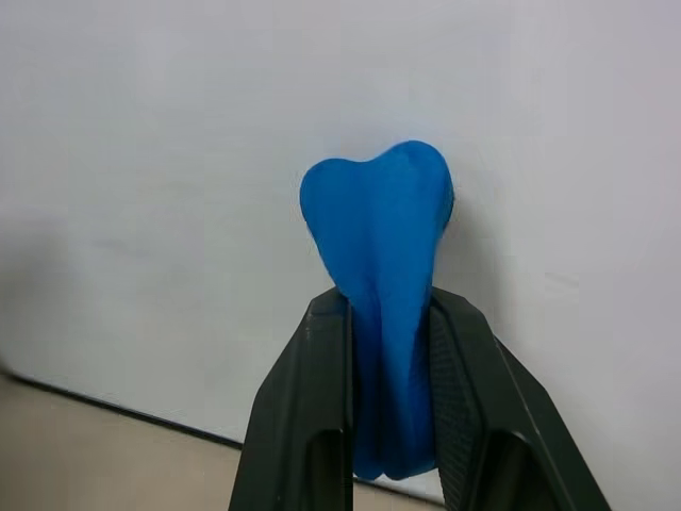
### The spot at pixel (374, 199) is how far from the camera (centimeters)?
9.3

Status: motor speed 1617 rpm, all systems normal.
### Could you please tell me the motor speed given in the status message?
1617 rpm

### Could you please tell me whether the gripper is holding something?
Yes, it is.

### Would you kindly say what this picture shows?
It shows a blue, bone-like object pinched between two dark gripper fingers in front of a pale surface.

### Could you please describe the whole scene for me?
A dark two-fingered gripper is holding a smooth blue object that widens into two rounded lobes at its top end. Behind it is a plain, pale whitish surface with a dark edge, and a beige area shows at the bottom left. Soft shadows fall on the pale surface.

